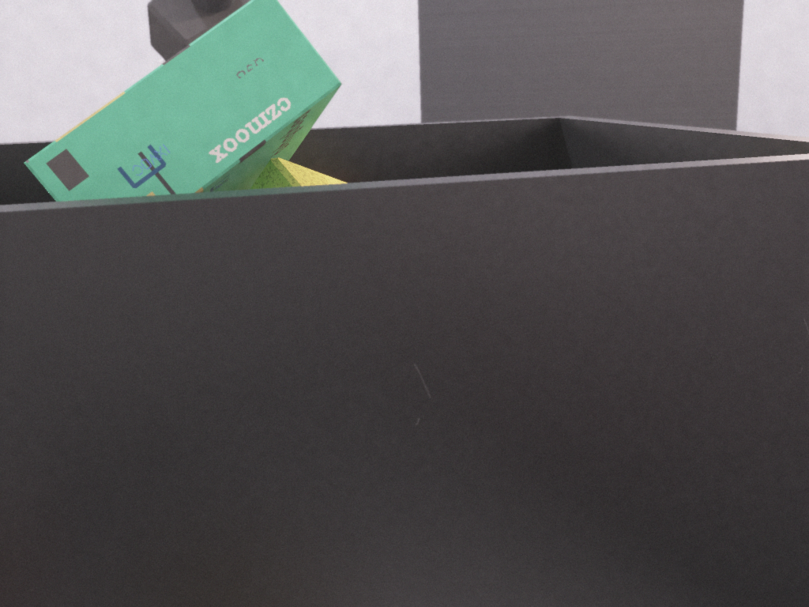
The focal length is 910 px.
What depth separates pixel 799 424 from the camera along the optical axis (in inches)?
11.09

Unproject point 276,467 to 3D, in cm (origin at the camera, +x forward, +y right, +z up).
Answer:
(23.9, -3.3, -4.3)

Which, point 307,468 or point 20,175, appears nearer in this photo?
point 307,468

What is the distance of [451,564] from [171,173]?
0.141 m

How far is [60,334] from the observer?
216 mm

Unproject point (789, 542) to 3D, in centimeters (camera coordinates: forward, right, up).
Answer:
(29.1, 12.3, -7.6)

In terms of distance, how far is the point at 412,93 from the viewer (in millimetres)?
3586

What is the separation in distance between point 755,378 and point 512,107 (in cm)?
151.9

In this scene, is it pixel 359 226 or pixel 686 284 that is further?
pixel 686 284

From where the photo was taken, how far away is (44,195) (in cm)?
44.0

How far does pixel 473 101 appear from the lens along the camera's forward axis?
1753 mm

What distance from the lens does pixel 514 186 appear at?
23.8 centimetres

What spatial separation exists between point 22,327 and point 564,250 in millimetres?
138

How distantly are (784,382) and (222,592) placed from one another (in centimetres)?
17.5

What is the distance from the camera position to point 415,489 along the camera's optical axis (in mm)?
251

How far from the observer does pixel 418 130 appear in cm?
48.1

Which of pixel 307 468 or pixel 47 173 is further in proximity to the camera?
pixel 47 173

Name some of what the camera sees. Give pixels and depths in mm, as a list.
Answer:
- box (198, 115): 276 mm
